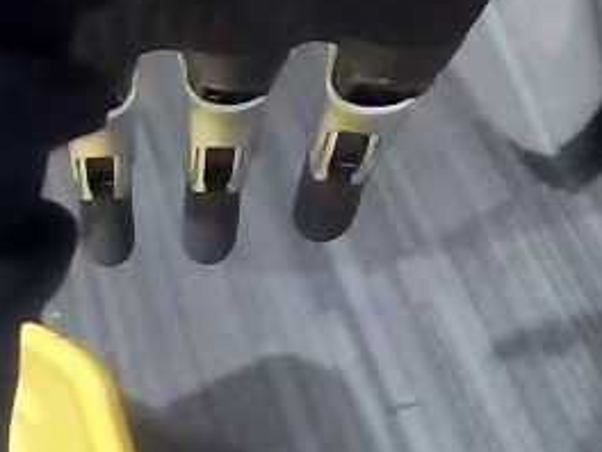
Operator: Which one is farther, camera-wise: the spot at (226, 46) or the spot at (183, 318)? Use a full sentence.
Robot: Given the spot at (226, 46) and the spot at (183, 318), the farther one from the lens is the spot at (183, 318).
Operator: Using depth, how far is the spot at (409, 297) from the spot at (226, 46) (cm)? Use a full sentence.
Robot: The distance from the spot at (409, 297) to the spot at (226, 46) is 62.7 centimetres.
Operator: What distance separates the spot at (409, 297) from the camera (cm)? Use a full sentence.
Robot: Looking through the camera, the spot at (409, 297) is about 69.5 centimetres away.
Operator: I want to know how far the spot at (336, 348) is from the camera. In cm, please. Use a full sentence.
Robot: The scene depth at the spot at (336, 348) is 69.7 centimetres.
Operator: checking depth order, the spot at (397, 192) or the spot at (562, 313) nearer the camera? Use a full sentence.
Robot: Checking the spot at (397, 192) against the spot at (562, 313), the one with less depth is the spot at (562, 313).
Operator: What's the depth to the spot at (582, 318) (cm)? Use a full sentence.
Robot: The spot at (582, 318) sits 64.0 centimetres from the camera.
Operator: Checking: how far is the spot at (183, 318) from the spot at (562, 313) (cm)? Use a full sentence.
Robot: The straight-line distance between the spot at (183, 318) and the spot at (562, 313) is 36.8 centimetres.
